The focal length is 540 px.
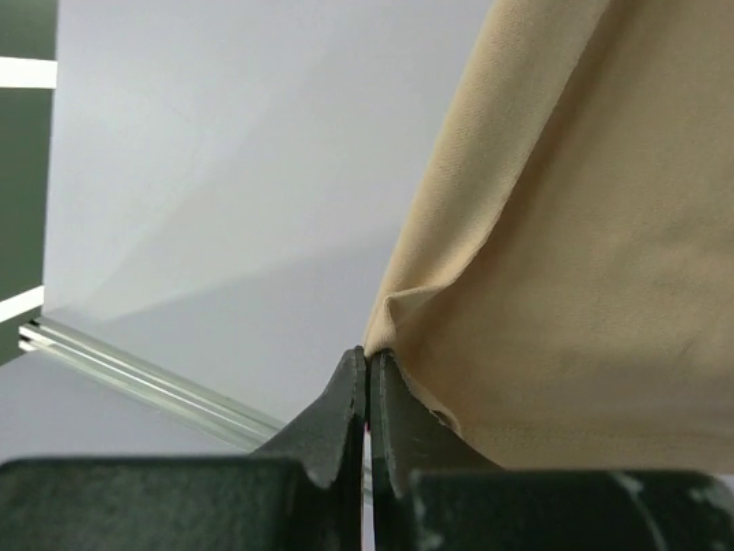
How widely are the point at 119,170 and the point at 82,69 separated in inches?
3.58

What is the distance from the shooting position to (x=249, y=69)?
17.36 inches

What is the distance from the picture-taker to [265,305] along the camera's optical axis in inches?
20.63

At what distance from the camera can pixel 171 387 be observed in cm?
58.4

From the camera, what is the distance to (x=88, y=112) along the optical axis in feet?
1.633

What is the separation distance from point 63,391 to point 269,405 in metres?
0.218

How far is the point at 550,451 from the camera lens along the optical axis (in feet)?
0.568

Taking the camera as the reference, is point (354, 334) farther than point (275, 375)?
No

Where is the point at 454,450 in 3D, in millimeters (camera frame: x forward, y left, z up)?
(79, -13, -26)

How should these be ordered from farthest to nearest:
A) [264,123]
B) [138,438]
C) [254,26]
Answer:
[138,438], [264,123], [254,26]

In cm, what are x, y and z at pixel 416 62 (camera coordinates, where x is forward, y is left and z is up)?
(40.1, -3.7, 15.8)

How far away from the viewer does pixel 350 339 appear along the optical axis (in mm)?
510

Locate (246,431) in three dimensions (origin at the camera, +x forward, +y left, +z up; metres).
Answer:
(0.568, 0.128, -0.166)

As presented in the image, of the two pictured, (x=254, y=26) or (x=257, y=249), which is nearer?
(x=254, y=26)

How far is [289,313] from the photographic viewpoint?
520 millimetres

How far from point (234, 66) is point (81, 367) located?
37.2cm

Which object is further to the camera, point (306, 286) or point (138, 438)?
point (138, 438)

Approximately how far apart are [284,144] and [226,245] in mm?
117

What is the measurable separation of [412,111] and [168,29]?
0.215m

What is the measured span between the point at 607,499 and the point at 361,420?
66 mm

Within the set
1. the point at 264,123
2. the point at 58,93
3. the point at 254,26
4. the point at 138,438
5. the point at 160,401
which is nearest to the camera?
the point at 254,26

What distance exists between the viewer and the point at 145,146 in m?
0.494

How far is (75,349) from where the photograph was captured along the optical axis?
59.2 centimetres
